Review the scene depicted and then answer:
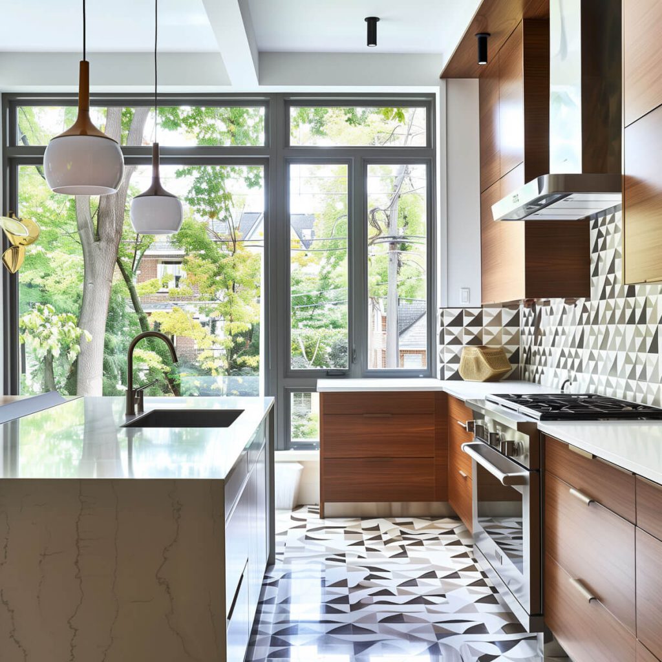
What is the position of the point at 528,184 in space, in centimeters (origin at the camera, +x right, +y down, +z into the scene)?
(79, -59, 238)

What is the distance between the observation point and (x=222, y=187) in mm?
4199

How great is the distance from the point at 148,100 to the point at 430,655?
3839mm

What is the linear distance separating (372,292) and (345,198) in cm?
69

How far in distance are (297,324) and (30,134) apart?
234cm

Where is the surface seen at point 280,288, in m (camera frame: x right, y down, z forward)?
(-0.36, -0.30, 4.18)

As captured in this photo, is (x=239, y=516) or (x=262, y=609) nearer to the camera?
(x=239, y=516)

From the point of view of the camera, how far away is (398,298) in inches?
167

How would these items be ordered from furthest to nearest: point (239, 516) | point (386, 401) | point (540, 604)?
point (386, 401) → point (540, 604) → point (239, 516)

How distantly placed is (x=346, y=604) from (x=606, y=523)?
4.29 ft

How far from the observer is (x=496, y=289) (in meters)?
3.60

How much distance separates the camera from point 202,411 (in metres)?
2.54

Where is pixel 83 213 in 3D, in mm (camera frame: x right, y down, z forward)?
(-1751, -835, 4199)

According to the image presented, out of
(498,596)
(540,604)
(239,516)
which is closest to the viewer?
(239,516)

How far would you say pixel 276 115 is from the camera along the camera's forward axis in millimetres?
4172

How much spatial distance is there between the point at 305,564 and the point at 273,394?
1.42 metres

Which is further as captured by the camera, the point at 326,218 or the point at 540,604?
the point at 326,218

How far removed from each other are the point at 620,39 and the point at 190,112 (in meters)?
2.84

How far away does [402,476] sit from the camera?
3.68m

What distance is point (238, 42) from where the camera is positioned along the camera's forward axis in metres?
3.36

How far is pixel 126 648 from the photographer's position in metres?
1.42

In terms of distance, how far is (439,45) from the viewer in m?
3.92

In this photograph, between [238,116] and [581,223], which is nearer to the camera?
[581,223]
